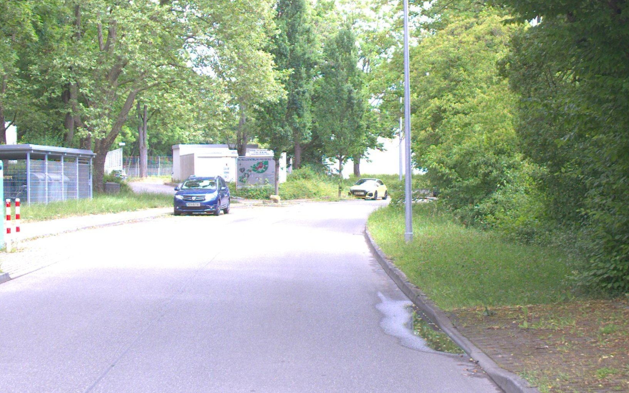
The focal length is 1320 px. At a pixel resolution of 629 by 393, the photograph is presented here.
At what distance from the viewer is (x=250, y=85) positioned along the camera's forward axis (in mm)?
64719

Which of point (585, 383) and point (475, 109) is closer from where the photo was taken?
point (585, 383)

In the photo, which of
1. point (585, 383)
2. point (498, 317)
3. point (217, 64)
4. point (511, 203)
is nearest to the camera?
point (585, 383)

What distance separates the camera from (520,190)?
30.0 metres

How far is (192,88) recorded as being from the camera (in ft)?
193

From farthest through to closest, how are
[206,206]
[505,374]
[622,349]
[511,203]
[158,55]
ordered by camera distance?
1. [158,55]
2. [206,206]
3. [511,203]
4. [622,349]
5. [505,374]

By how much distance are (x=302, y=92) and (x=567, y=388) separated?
5948 centimetres

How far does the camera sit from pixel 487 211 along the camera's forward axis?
31.5 meters

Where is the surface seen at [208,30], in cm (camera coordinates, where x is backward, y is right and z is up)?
(-5814, -467, 727)

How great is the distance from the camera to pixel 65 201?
48.4 meters

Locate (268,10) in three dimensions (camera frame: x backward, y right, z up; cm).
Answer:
(-5886, -207, 824)

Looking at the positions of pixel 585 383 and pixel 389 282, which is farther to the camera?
pixel 389 282

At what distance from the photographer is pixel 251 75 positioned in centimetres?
5986

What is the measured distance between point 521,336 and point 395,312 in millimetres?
3142

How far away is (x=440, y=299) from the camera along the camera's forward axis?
52.1ft

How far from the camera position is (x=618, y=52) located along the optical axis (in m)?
13.5

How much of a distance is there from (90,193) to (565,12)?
44018mm

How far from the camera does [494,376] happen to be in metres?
10.3

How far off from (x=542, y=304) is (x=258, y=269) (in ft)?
26.1

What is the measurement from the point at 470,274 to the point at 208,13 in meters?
44.1

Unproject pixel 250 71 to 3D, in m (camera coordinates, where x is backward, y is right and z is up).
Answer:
(-59.92, -2.89, 5.65)

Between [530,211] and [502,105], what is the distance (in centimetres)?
438
